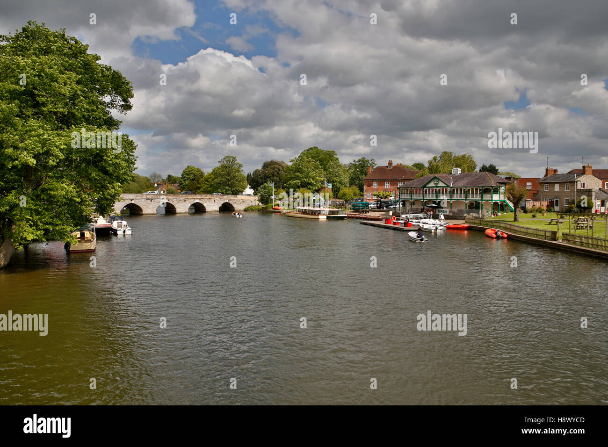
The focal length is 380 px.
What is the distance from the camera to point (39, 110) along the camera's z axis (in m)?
28.9

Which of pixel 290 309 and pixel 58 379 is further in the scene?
pixel 290 309

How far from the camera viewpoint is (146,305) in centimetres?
2328

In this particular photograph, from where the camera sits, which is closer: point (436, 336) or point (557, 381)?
point (557, 381)

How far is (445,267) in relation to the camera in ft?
115

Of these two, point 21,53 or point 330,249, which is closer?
point 21,53

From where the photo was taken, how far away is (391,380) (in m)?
14.5

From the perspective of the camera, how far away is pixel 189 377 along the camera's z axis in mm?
14484

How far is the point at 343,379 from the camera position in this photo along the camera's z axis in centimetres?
1446

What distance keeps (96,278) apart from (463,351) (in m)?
26.7

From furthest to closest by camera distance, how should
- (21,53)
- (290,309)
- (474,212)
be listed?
1. (474,212)
2. (21,53)
3. (290,309)

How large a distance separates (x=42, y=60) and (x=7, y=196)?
9928mm

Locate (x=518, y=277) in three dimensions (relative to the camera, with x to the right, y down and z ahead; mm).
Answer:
(17209, 4335, 30828)

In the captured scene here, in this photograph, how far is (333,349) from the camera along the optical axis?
17156 millimetres

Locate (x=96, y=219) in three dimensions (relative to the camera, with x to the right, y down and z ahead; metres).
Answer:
(-30.71, -0.66, 56.88)

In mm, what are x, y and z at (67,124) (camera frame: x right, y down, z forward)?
(-19309, -8063, 31312)

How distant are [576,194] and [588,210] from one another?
7.85 m

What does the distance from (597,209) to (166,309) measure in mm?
84386

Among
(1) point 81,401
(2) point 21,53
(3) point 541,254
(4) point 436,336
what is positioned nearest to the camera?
(1) point 81,401

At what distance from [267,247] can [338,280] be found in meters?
19.7

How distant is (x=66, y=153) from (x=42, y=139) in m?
3.24

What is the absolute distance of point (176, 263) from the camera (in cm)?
3634

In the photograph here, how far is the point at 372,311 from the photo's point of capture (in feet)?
73.4
